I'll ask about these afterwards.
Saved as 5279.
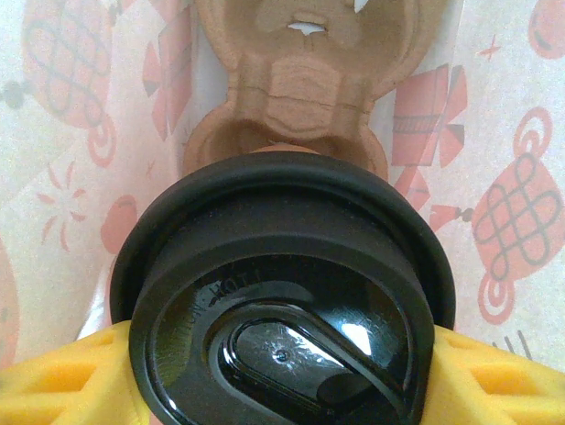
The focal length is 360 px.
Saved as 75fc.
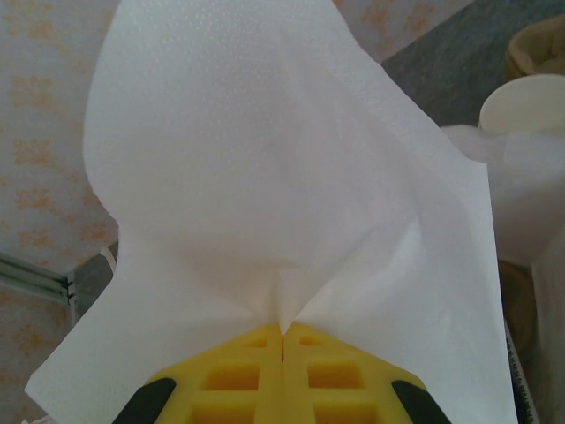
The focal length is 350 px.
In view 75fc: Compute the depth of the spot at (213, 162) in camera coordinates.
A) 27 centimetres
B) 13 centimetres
B) 13 centimetres
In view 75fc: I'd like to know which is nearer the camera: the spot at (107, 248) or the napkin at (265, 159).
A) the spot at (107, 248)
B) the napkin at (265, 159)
B) the napkin at (265, 159)
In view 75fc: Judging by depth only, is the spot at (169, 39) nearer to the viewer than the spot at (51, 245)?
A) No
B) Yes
B) Yes
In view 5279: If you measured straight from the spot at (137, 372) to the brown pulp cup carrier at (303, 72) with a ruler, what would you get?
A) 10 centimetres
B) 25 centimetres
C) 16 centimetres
C) 16 centimetres
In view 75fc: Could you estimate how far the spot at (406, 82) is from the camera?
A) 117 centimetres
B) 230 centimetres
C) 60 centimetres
C) 60 centimetres
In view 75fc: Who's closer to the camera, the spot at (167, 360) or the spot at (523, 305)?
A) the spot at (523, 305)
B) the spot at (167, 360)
B) the spot at (167, 360)
